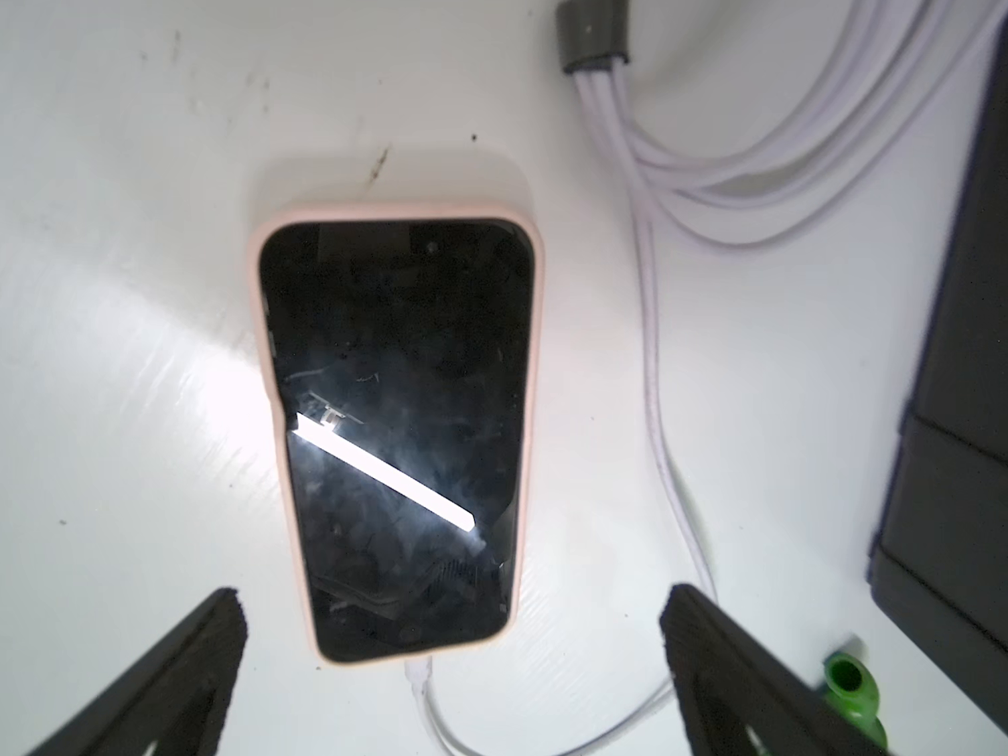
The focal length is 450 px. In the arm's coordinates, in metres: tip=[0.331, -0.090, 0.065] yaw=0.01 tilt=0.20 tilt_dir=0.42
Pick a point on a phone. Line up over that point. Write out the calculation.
Phone: at (397, 438)
Going straight down, the gripper lands at: (427, 468)
Offset right in the picture ~ -0.008 m
Offset up in the picture ~ 0.011 m
Picture right, in the arm's axes = (cos(yaw), sin(yaw)) = (cos(0.01), sin(0.01)) = (1.000, 0.010)
Picture up, in the arm's axes = (-sin(yaw), cos(yaw)) = (-0.010, 1.000)
Move = offset right * picture right + offset up * picture up = -0.008 * (1.000, 0.010) + 0.011 * (-0.010, 1.000) = (-0.008, 0.011) m
New position = tip + move = (0.331, -0.090) + (-0.008, 0.011) = (0.323, -0.079) m
Distance to move = sqrt((-0.008)**2 + 0.011**2) = 0.014 m
Lined up to begin with (within 0.02 m)? 0.014 < 0.02, so yes
